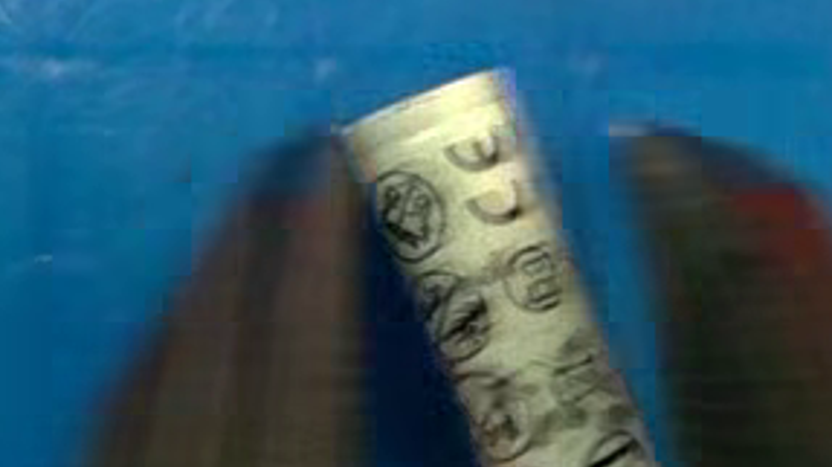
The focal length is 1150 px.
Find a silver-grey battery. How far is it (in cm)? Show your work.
Position in the image: (520, 355)
Endpoints: (460, 400), (606, 344)
Apparent size = √((606 − 460)² + (400 − 344)²) = 156 px
Actual size ≈ 1.4 cm
Distance = focal length × actual size / apparent size = 1150 × 1.4 / 156 = 10.3 cm
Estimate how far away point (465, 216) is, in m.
0.10
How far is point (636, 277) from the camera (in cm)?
11.4
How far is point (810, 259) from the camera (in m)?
0.08
